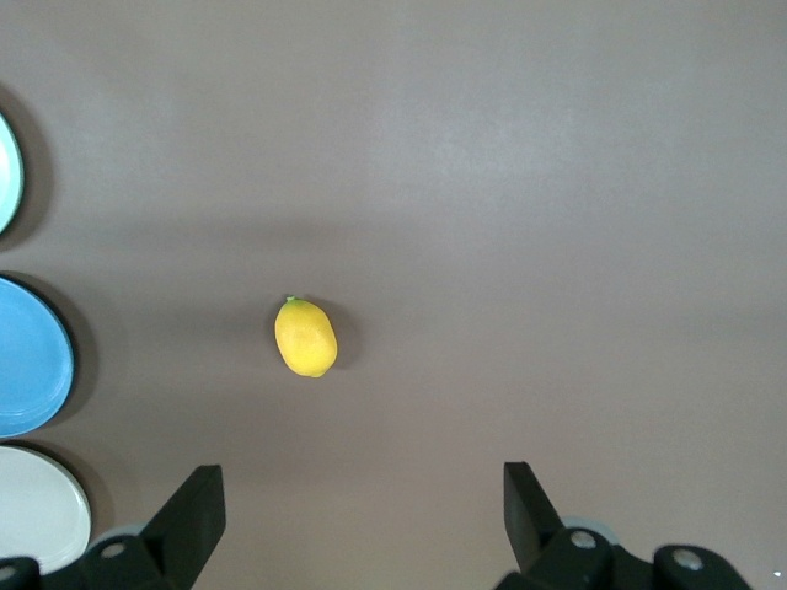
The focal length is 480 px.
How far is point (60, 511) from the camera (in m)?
0.59
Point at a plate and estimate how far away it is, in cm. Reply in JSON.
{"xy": [37, 355], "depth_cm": 54.9}
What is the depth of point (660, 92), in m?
0.50
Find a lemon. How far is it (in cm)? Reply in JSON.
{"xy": [304, 331], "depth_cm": 50.1}
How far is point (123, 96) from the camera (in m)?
0.50
